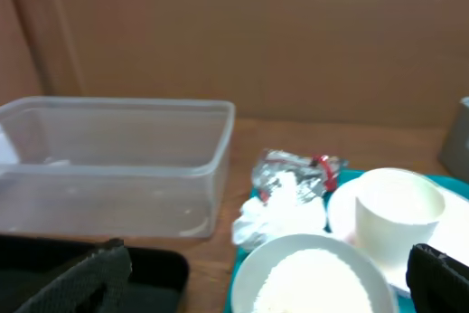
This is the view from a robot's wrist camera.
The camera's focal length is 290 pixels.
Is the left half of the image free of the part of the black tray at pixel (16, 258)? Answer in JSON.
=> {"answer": "no"}
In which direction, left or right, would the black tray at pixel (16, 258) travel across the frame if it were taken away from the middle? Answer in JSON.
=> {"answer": "left"}
